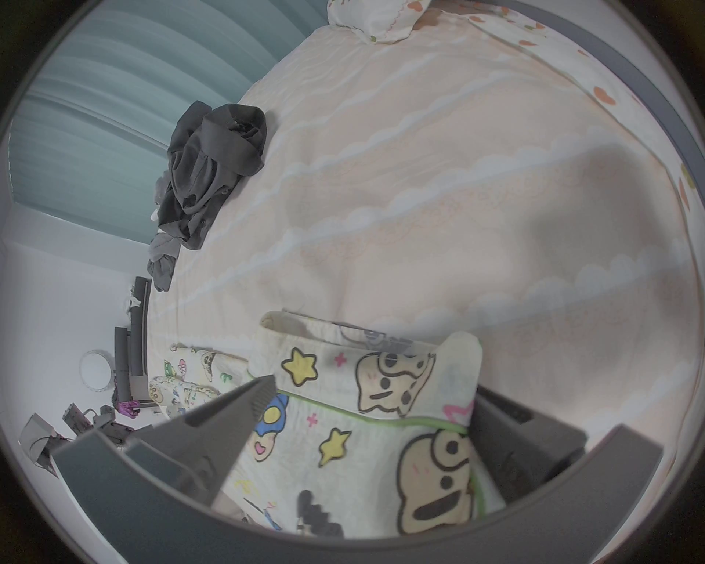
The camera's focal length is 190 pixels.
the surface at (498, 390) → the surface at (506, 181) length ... 11.0 centimeters.
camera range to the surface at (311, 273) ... 13.1 centimeters.
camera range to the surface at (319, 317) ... 12.3 centimeters.
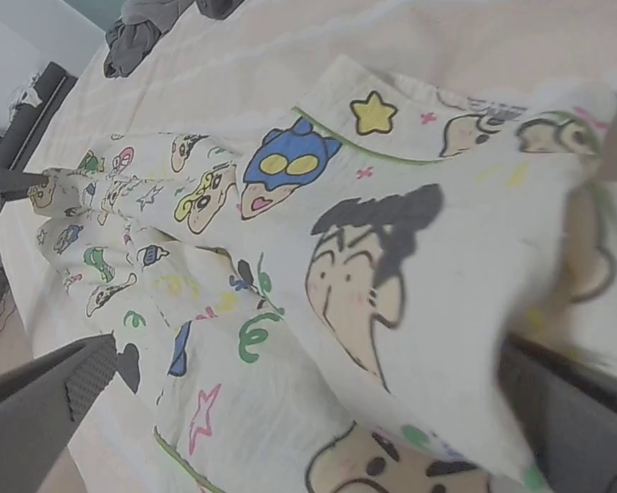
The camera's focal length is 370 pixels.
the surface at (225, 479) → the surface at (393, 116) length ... 16.2 centimeters.
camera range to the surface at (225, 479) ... 12.0 centimeters.
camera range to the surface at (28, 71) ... 203.2 centimeters.
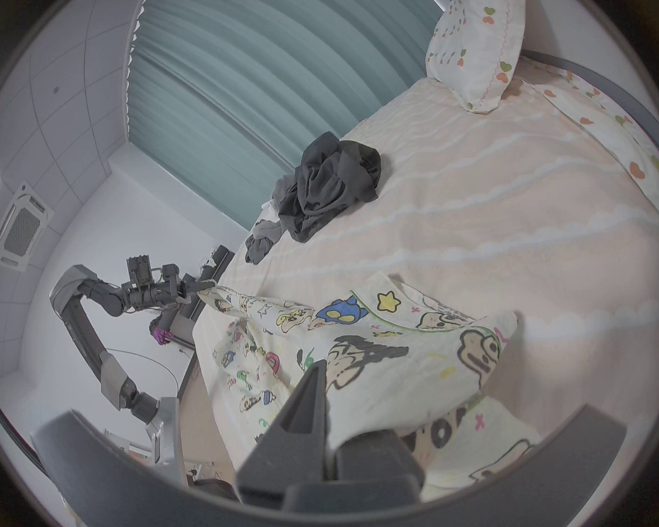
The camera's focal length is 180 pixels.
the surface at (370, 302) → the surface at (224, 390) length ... 40.5 centimeters.
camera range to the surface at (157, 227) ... 198.7 centimeters.
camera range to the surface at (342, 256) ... 29.4 centimeters.
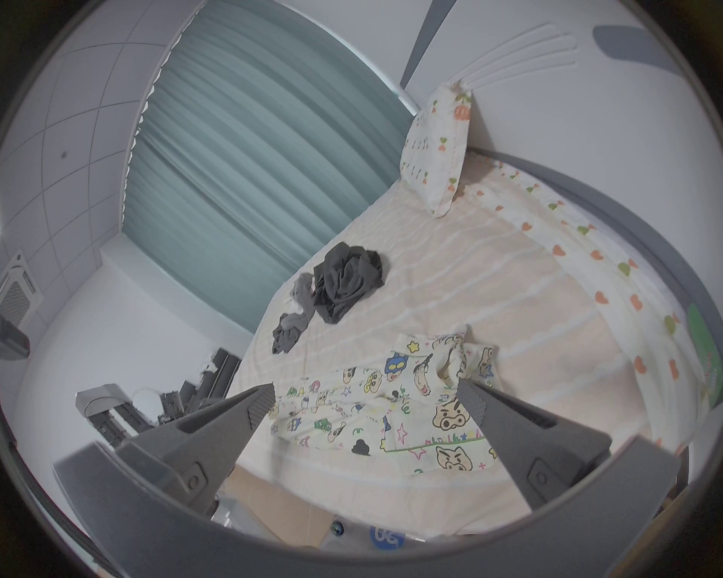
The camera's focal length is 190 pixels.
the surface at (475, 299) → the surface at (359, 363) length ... 28.5 centimeters.
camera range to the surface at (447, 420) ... 19.8 centimeters.
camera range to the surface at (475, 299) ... 31.9 centimeters.
